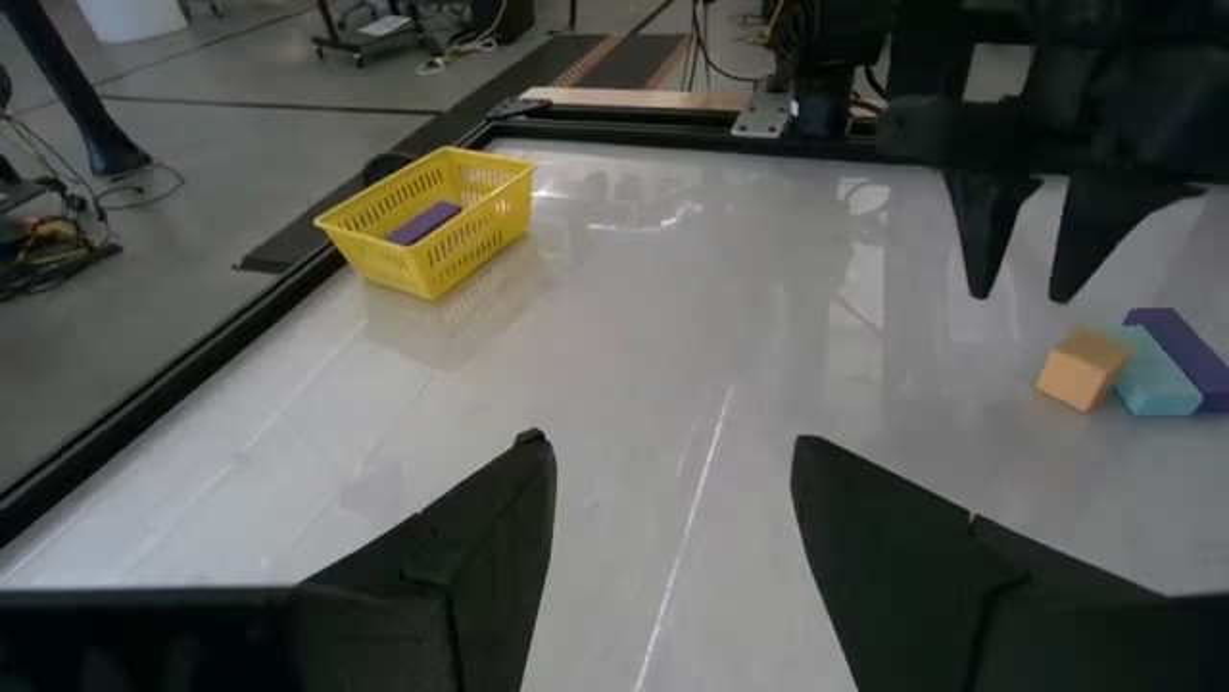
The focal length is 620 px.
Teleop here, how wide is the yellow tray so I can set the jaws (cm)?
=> Around 16.3 centimeters across.
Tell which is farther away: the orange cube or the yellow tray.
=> The yellow tray, by depth.
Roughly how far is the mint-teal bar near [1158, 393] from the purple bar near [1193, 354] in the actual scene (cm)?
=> About 4.3 centimeters, straight-line.
